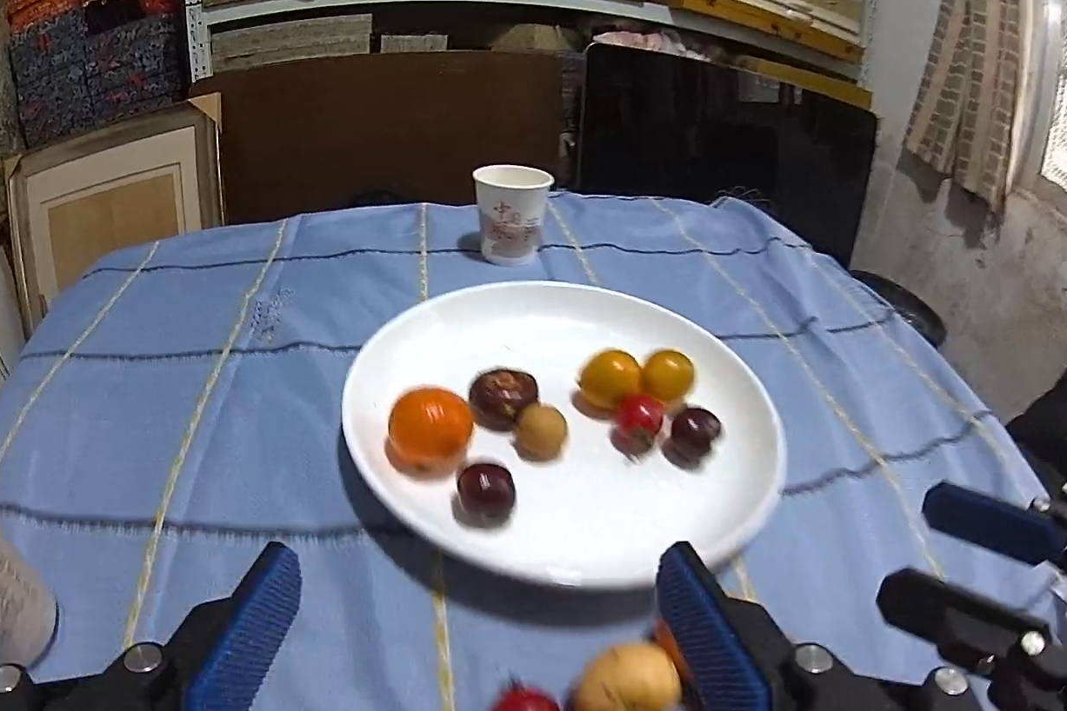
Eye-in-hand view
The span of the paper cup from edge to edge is 0.060 m.
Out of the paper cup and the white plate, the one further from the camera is the paper cup.
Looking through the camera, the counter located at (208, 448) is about 0.304 m away.
